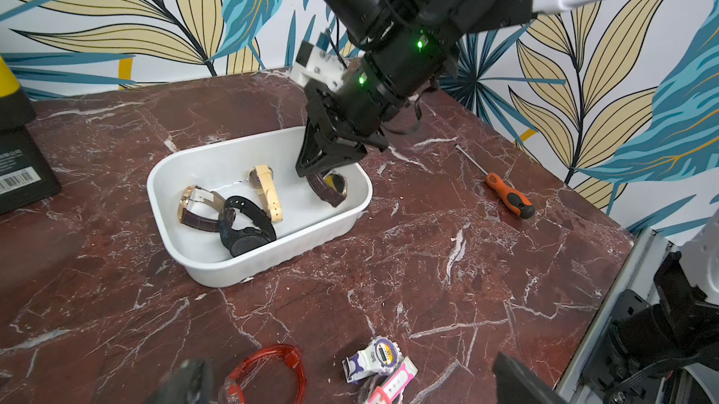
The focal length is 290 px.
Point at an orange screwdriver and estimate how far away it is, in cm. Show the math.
Position in the image: (516, 202)
Endpoints: (455, 145), (532, 216)
Apparent size = √((532 - 455)² + (216 - 145)²) = 105 px
Actual size ≈ 19.9 cm
Distance from the camera = focal length × actual size / apparent size = 290 × 19.9 / 105 = 55.0 cm
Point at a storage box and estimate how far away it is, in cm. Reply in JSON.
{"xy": [216, 167], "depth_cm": 39.0}
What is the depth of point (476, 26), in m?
0.222
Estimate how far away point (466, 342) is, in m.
0.355
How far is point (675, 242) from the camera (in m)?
0.569
